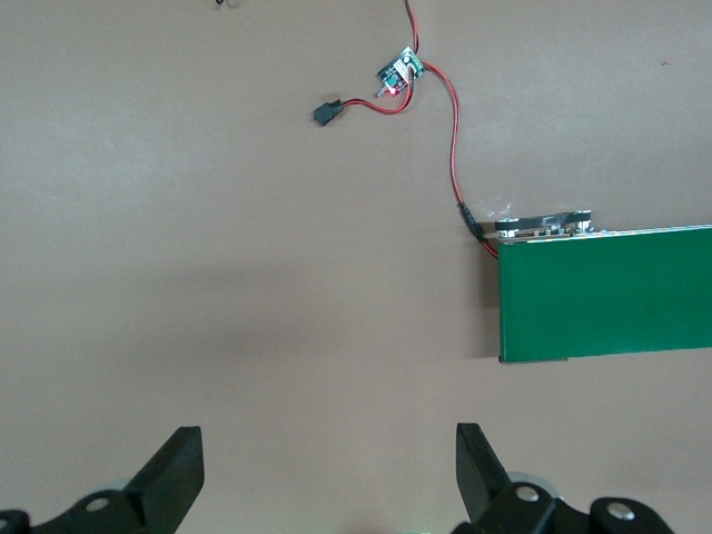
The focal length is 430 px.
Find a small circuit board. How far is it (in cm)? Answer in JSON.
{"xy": [406, 67], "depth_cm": 52.2}
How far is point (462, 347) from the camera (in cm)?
60.2
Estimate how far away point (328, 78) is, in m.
0.535
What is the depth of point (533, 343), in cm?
52.5
